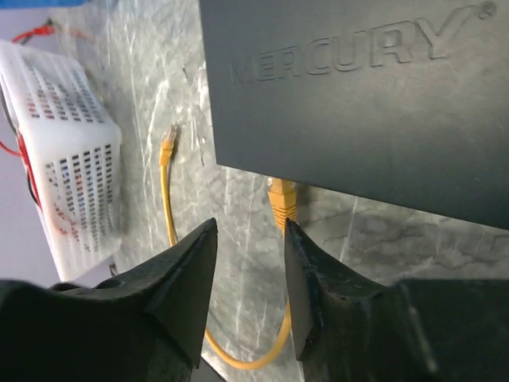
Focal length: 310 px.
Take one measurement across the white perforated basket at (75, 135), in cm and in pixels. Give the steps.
Real span ~ 33.4 cm
Opposite edges: (40, 50), (107, 258)
Span in pixels = sqrt((107 - 40)**2 + (258 - 50)**2) = 219 px
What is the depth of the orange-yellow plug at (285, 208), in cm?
16.8
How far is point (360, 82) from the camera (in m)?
0.104
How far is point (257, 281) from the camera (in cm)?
23.3
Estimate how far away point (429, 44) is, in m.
0.085
